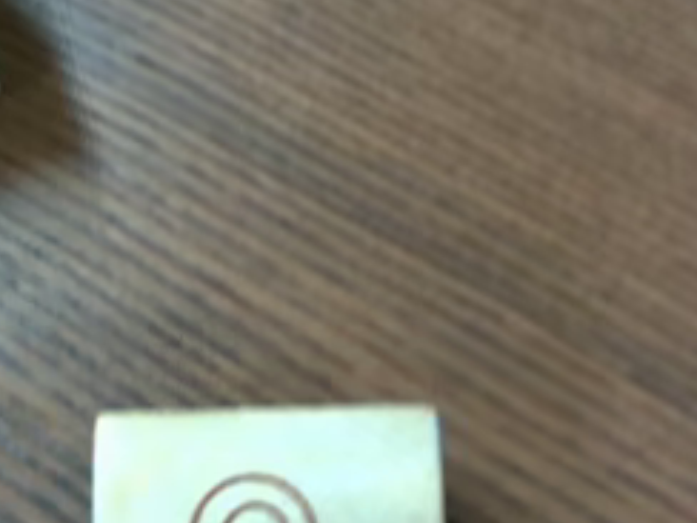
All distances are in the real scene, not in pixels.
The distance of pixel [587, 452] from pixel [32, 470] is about 6.5 cm.
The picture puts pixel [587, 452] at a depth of 11.0 cm.
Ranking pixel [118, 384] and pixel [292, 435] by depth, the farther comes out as pixel [118, 384].
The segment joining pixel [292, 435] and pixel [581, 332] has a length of 4.8 cm.
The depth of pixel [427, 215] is 11.7 cm.
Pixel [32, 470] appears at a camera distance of 10.6 cm.
